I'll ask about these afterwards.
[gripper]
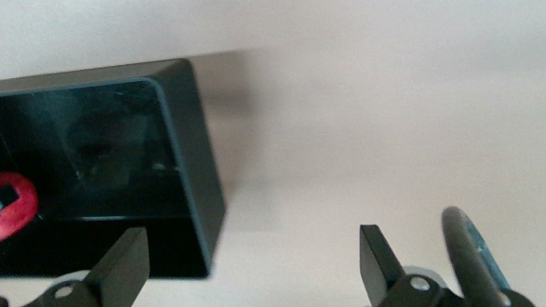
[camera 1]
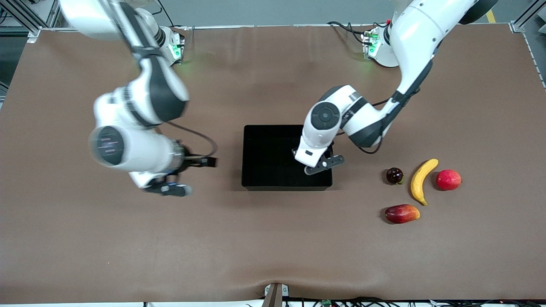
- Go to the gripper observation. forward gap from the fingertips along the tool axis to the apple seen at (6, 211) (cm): 25
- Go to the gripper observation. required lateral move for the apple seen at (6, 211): left
